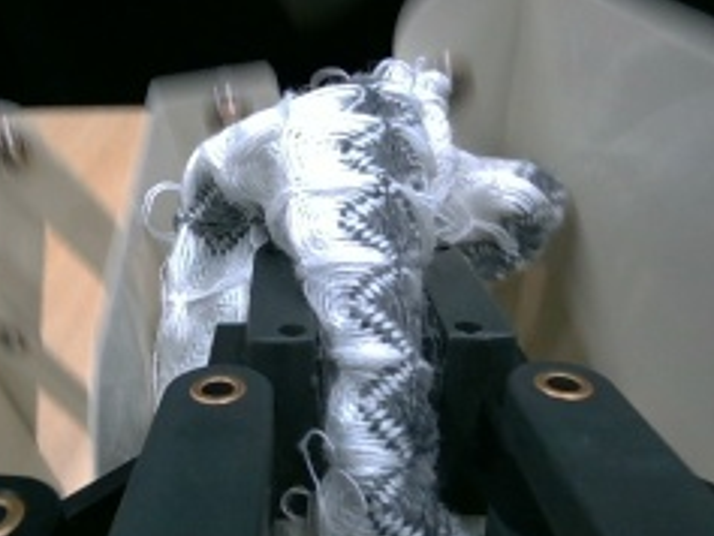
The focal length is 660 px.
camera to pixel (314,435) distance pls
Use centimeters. roughly 8.1 cm
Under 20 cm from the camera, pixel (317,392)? yes
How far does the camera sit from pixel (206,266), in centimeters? roughly 10.5 cm
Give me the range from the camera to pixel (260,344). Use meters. roughly 0.079 m
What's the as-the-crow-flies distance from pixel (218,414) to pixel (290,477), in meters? roughly 0.020 m
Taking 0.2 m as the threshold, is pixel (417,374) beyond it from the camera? no
